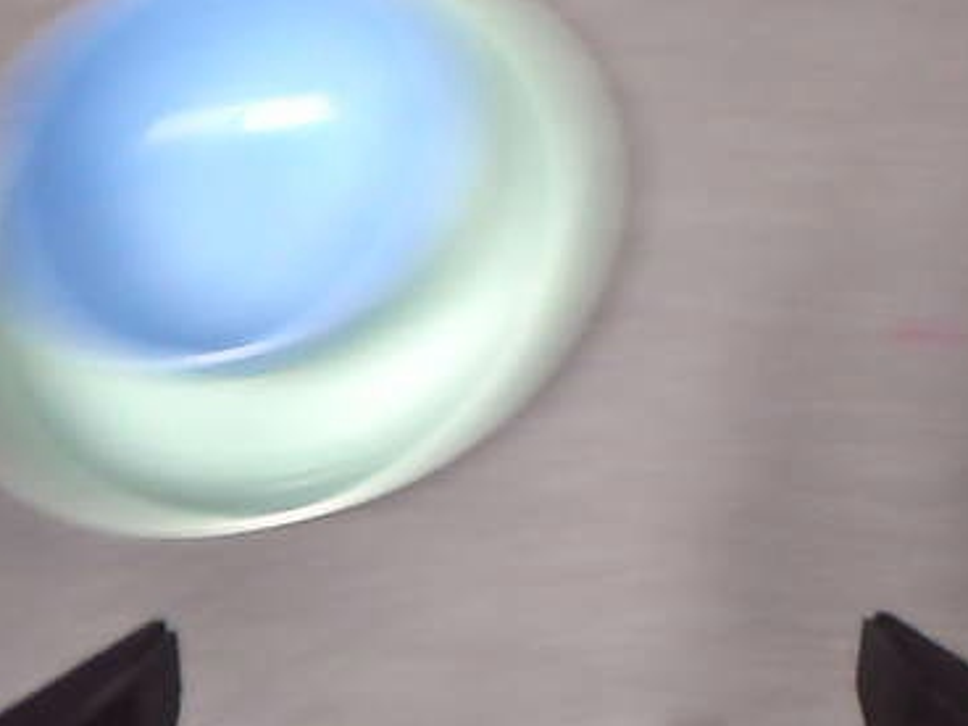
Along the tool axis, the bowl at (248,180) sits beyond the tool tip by 29.1cm.
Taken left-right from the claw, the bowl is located 9.1cm to the left.
